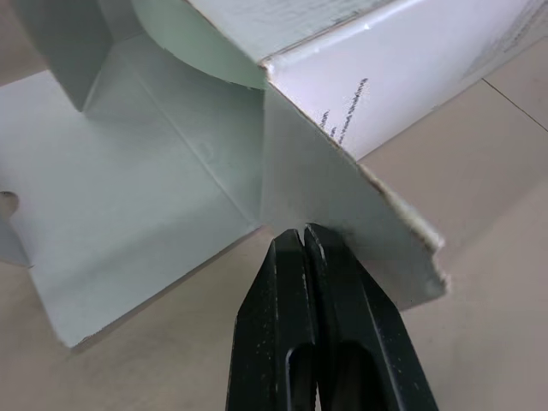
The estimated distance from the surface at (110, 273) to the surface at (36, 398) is 4.6 centimeters.
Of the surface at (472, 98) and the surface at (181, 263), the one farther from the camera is the surface at (472, 98).
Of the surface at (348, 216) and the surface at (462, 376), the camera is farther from the surface at (462, 376).
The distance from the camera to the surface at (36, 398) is 11.2 centimeters.
